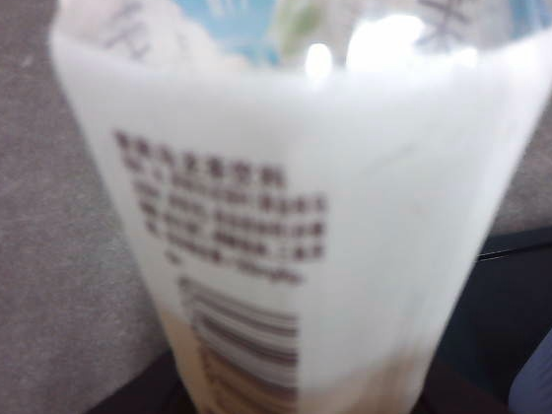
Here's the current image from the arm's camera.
Input: From the surface at (523, 389), how far is the surface at (288, 33)? Use cm. Return JSON.
Output: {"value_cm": 17.7}
Input: So how far is the surface at (227, 343) from the surface at (417, 392)? Use cm. Return JSON.
Output: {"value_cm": 4.7}
Input: How much farther from the camera is the surface at (523, 389) than the surface at (417, 392)? Use cm. Return JSON.
Output: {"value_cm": 9.6}
